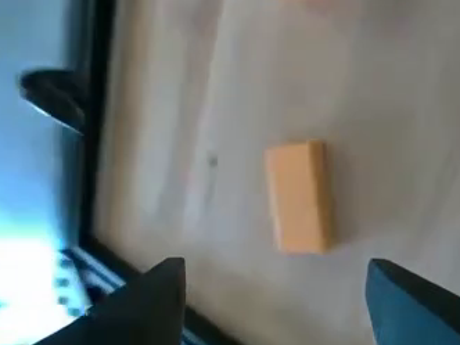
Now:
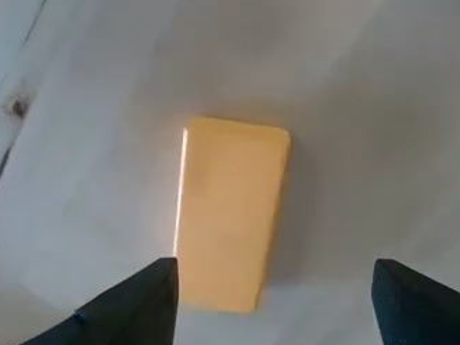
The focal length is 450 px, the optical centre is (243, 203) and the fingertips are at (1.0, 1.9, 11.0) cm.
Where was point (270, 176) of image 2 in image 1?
[305, 167]
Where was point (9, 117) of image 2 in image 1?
[210, 167]
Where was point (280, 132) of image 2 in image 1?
[305, 146]
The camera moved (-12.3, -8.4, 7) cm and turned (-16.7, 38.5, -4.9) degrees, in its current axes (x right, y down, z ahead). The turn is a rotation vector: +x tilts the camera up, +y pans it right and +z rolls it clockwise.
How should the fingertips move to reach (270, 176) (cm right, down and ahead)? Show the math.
In image 1: (305, 167)
Lens distortion: small
Without the rotation = (305, 167) rotated by (16.7, -38.5, 4.9) degrees = (-23, -3)
Parallax in x = -23 - 270 = -293 px
Pixels from centre = -23 - 243 = -266 px
Depth = (focal length × move right - pixels from centre × move ahead) / parallax = (450 × (-12.3) - (-266) × 7) / (-293) = (-5535 - (-1862)) / (-293) = -3673 / (-293) = 12.5 cm
Right of the camera = (x - centre x) × depth / focal length = (270 - 243) × 12.5 / 450 = 0.8 cm
Down from the camera = (y - centre y) × depth / focal length = (176 - 203) × 12.5 / 450 = -0.8 cm
From the fingertips = (right, down, depth) - fingertips = (0.8, -0.8, 12.5) - (1.0, 1.9, 11.0) = (-0.2, -2.7, 1.5) cm
Between the fingers? no
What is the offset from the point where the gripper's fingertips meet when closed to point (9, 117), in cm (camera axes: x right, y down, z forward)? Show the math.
In image 1: (210, 167)
Lens distortion: small
Without the rotation = (210, 167) rotated by (16.7, -38.5, 4.9) degrees = (-184, -41)
Parallax in x = -184 - 9 = -193 px
Pixels from centre = -184 - 243 = -427 px
Depth = (focal length × move right - pixels from centre × move ahead) / parallax = (450 × (-12.3) - (-427) × 7) / (-193) = (-5535 - (-2989)) / (-193) = -2546 / (-193) = 13.2 cm
Right of the camera = (x - centre x) × depth / focal length = (9 - 243) × 13.2 / 450 = -6.9 cm
Down from the camera = (y - centre y) × depth / focal length = (117 - 203) × 13.2 / 450 = -2.5 cm
From the fingertips = (right, down, depth) - fingertips = (-6.9, -2.5, 13.2) - (1.0, 1.9, 11.0) = (-7.9, -4.4, 2.2) cm
Between the fingers? no
